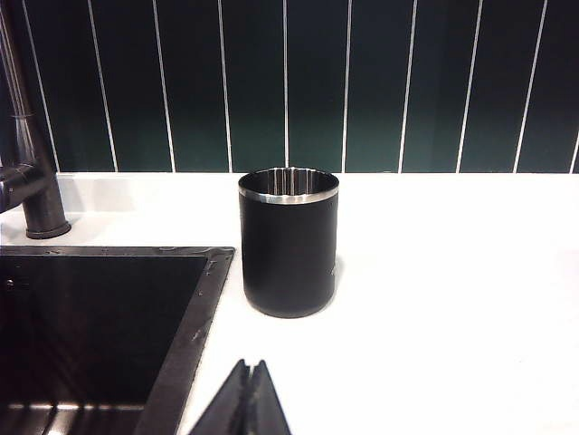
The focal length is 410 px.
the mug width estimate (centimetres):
8
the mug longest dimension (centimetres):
13
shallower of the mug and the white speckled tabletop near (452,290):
mug
